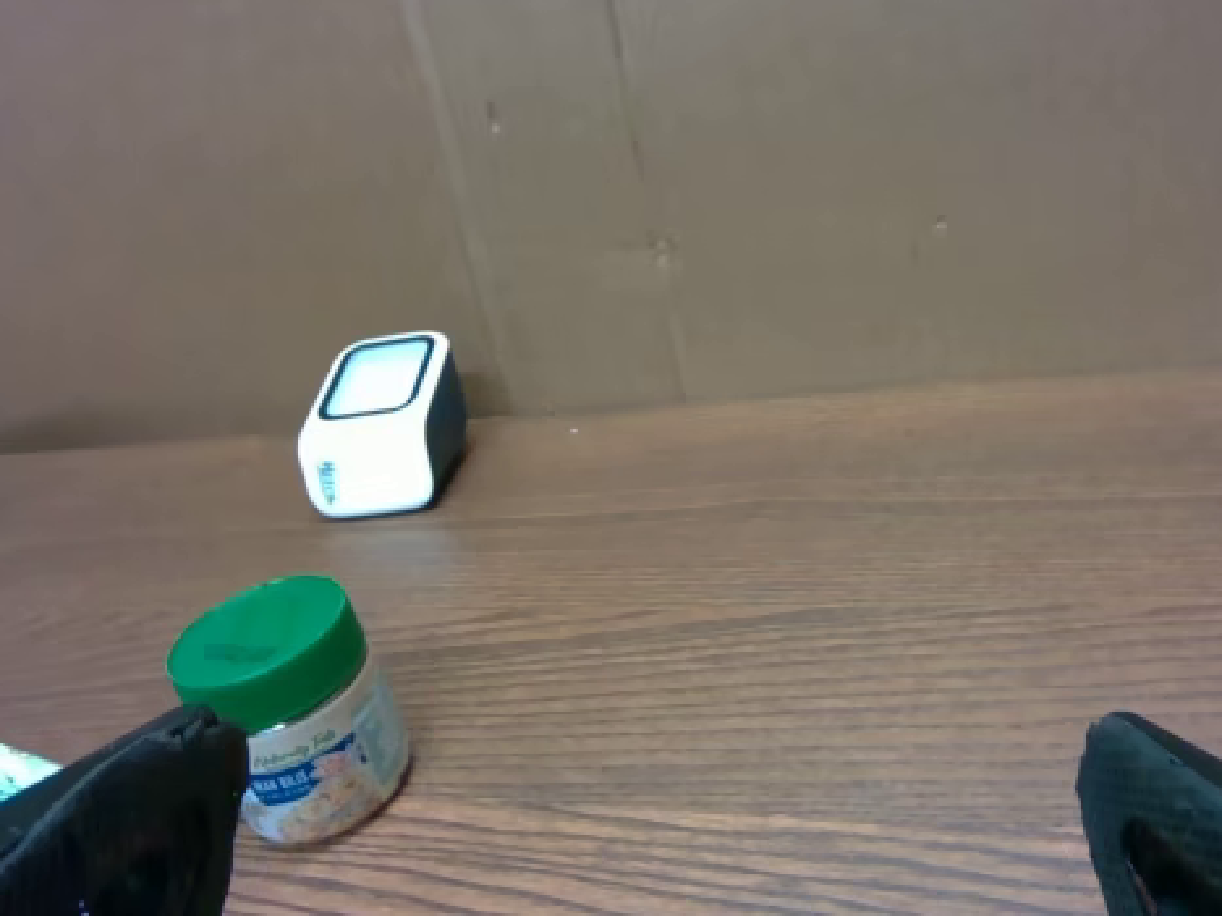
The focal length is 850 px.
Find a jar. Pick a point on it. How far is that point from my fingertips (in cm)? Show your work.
Where the fingertips would meet: pixel (676, 753), depth ~ 9.5 cm
Jar: pixel (270, 658), depth ~ 29.9 cm
Forward = object depth - fingertip depth = 29.9 - 9.5 = 20.4 cm
Right of the fingertips ~ -14.4 cm
Down from the fingertips ~ 4.2 cm
Straight-line distance = sqrt(forward**2 + right**2 + down**2) = sqrt(20.4**2 + (-14.4)**2 + 4.2**2) = 25.3 cm
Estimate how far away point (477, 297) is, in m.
0.66
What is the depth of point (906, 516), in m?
0.46
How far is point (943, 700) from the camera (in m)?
0.34
